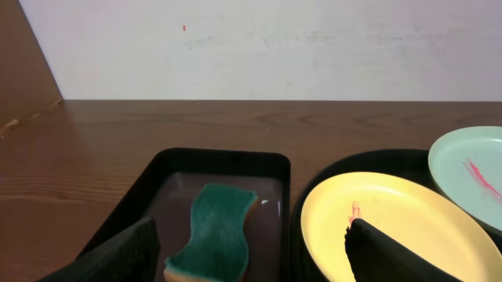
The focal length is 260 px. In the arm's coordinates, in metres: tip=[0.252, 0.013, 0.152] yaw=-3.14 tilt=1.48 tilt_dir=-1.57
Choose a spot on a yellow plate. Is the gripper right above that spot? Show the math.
Yellow plate: at (385, 219)
Spot straight below the gripper: below the picture
Error right in the picture: about 0.151 m
Error up in the picture: about 0.140 m
Picture right, in the arm's axes = (cos(yaw), sin(yaw)) = (cos(-3.14), sin(-3.14)) = (-1.000, -0.002)
Picture up, in the arm's axes = (-sin(yaw), cos(yaw)) = (0.002, -1.000)
Move = error right * picture right + error up * picture up = 0.151 * (-1.000, -0.002) + 0.140 * (0.002, -1.000) = (-0.151, -0.140) m
New position = tip + move = (0.252, 0.013) + (-0.151, -0.140) = (0.101, -0.127) m
Length of the move = sqrt((-0.151)^2 + (-0.140)^2) = 0.206 m
Lined up (within 0.02 m)? 0.206 >= 0.02, so no
